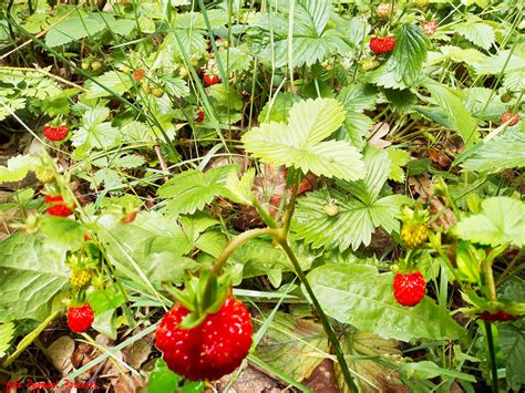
Q1. is the ripe red strawberry @ (x=206, y=341) nearer to camera compared to pixel (x=368, y=320)
A1. yes

Q2. Which one is closer up, pixel (x=213, y=333) or pixel (x=383, y=318)?
A2. pixel (x=213, y=333)

Q3. Can you measure pixel (x=368, y=320) to the ripe red strawberry @ (x=206, y=341)? [inches]
A3. 2.4 in

Q4. Can you tell how far pixel (x=220, y=333) is from the camera? [inches]
A4. 4.4 in

Q5. How far is pixel (x=383, y=318) away from pixel (x=220, y=333)? [inches]
A5. 2.4 in

